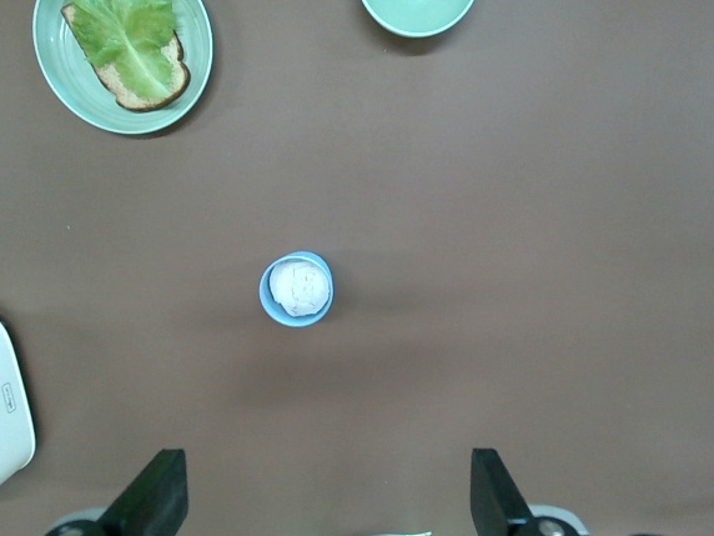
1. quick q: point (709, 532) farther from cam than the crumpled white wad?
yes
2. Compute the depth difference, point (335, 477) minus point (577, 11).
108 millimeters
3. Checking: how far is point (383, 23) from the plate @ (65, 65)?
367 millimeters
